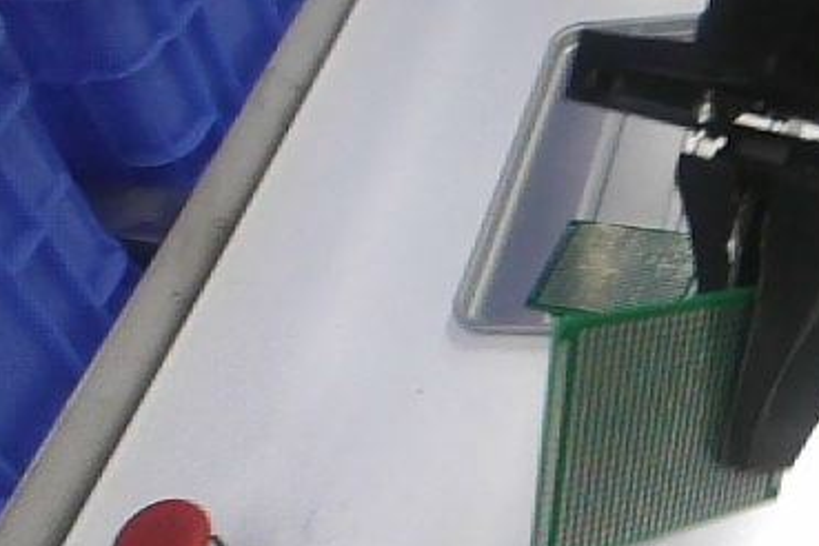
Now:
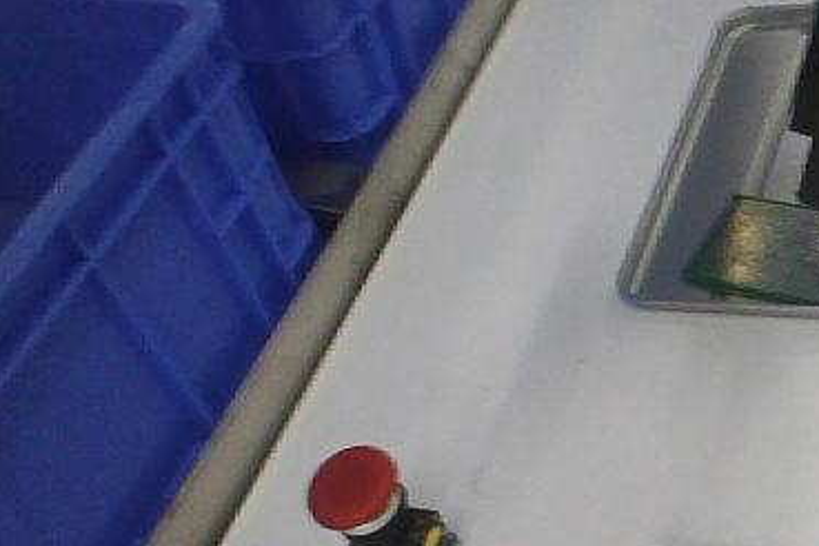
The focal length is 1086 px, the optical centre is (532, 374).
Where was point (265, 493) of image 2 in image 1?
out of view
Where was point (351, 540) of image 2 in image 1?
out of view
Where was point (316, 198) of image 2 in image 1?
[128, 227]
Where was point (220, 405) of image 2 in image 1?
[25, 456]
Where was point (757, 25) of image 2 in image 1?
[590, 42]
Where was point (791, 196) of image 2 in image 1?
[626, 215]
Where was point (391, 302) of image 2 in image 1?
[217, 336]
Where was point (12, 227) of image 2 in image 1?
out of view
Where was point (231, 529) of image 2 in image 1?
out of view
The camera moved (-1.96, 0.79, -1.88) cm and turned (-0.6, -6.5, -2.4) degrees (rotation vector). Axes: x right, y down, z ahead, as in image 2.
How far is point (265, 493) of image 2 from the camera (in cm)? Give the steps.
Match in image 1: out of view, so can't triangulate
Depth by eye ~ 54.3 cm
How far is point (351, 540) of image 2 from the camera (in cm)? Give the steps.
Match in image 1: out of view, so can't triangulate
Depth by eye ~ 43.4 cm
